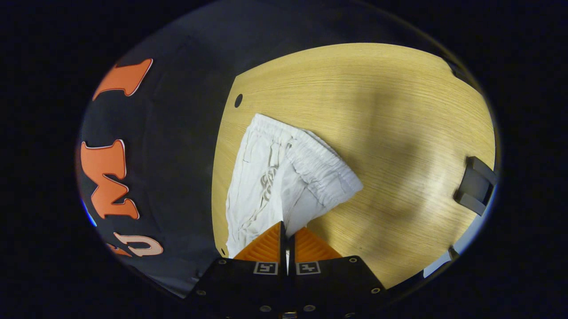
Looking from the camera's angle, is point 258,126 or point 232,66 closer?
point 258,126

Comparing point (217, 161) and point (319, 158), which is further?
point (217, 161)

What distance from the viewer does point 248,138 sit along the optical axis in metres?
0.327

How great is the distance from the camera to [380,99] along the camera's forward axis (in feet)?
0.455

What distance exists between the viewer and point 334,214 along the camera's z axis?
0.601 ft

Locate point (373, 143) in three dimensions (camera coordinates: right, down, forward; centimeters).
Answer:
(11.0, -2.8, 15.1)

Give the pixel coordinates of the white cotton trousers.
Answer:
(284, 177)

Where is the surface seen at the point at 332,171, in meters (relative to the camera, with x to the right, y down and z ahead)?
(0.056, 0.011, 0.161)

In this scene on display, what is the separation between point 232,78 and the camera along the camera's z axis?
0.490m

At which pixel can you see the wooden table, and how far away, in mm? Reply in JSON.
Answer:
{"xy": [399, 110], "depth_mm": 122}

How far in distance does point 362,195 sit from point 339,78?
20.4 cm

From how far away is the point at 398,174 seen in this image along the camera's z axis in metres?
0.126

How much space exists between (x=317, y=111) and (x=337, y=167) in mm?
114

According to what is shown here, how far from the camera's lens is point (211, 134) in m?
0.528

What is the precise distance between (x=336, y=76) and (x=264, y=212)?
0.324 meters

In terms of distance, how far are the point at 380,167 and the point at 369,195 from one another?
0.041m

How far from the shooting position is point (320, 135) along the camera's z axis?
0.207m

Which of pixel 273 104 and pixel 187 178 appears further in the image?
pixel 187 178

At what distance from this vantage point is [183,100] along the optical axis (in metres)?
0.380
